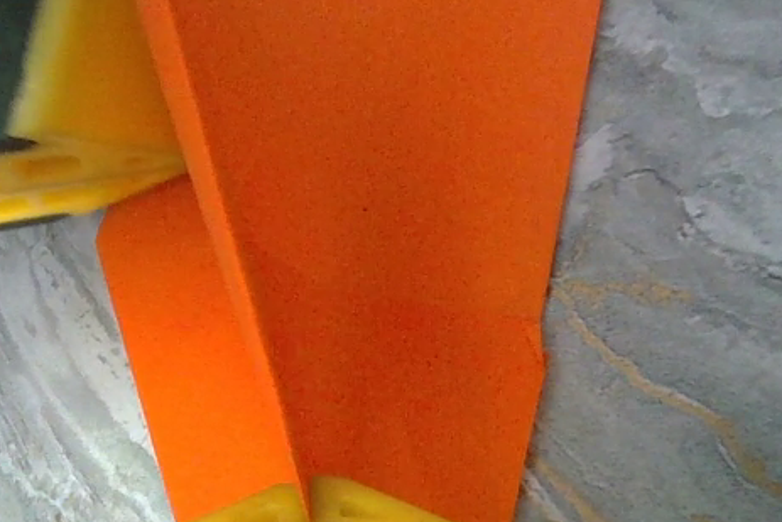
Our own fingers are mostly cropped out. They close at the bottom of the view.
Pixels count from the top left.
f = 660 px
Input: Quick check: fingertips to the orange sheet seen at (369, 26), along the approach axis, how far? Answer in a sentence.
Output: To be level with the orange sheet seen at (369, 26), the gripper must still advance 4.2 cm.
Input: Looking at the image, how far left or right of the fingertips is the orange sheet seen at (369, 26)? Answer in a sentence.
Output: The TCP must translate sideways to align with the orange sheet seen at (369, 26), by 1.0 cm to the right.
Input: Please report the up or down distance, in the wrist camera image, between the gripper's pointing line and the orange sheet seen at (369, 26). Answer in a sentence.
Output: In the eye-in-hand camera, the up/down gap between the gripper's aim and the orange sheet seen at (369, 26) is 6.1 cm up.
